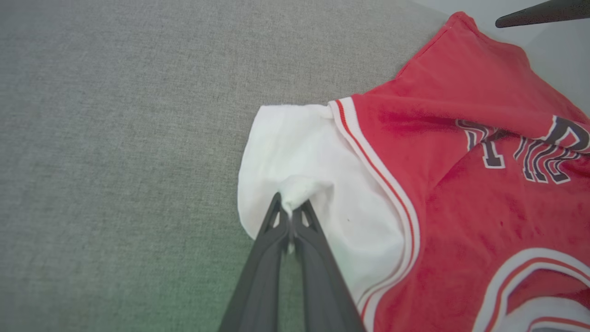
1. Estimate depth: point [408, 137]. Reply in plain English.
The distance between the lens and point [408, 137] is 147 millimeters.
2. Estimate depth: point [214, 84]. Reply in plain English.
The distance between the lens and point [214, 84] is 151 millimeters.
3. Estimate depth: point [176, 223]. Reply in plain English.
The distance between the lens and point [176, 223] is 116 millimeters.
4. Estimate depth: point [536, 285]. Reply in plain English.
The distance between the lens and point [536, 285] is 129 millimeters.
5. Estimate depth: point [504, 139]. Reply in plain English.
The distance between the lens and point [504, 139] is 166 millimeters.
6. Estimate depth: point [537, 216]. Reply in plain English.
The distance between the lens and point [537, 216] is 146 millimeters.
